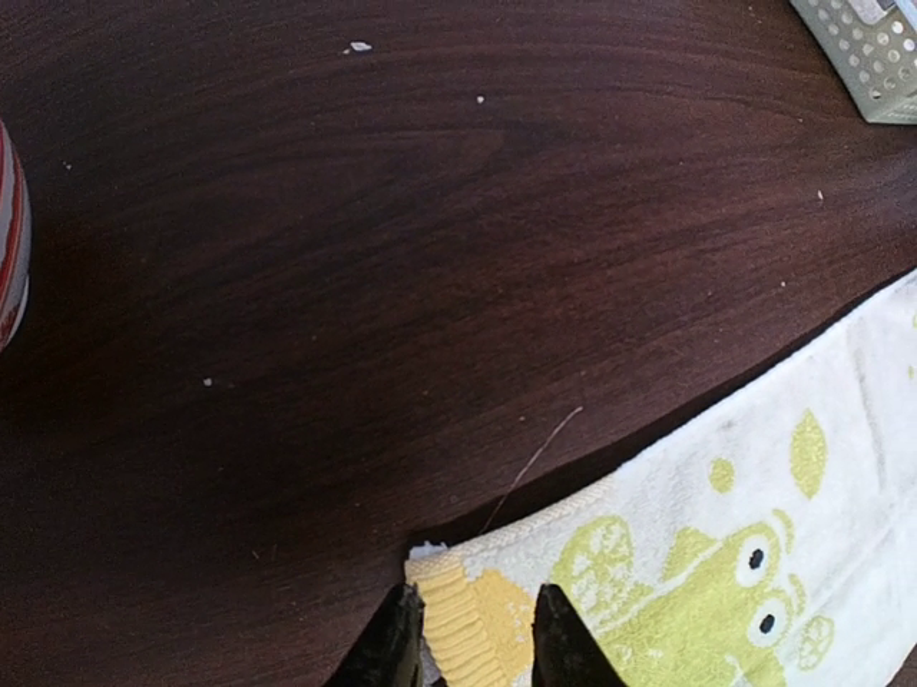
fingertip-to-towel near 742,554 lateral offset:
Right by 111 mm.
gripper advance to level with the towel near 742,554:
56 mm.
